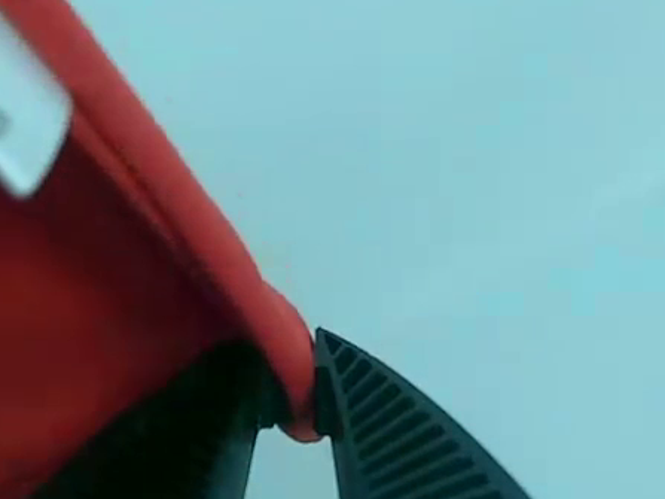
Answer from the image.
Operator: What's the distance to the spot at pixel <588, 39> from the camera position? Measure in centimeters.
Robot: About 50.9 centimeters.
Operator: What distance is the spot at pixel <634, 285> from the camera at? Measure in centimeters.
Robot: About 58.6 centimeters.
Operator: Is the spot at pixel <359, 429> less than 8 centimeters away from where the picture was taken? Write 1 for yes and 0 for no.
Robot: 0
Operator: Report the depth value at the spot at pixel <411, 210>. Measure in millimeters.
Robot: About 541 millimeters.
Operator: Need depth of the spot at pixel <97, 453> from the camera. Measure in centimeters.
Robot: About 9.5 centimeters.
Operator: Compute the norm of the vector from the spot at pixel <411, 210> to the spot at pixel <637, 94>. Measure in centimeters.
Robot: About 20.5 centimeters.
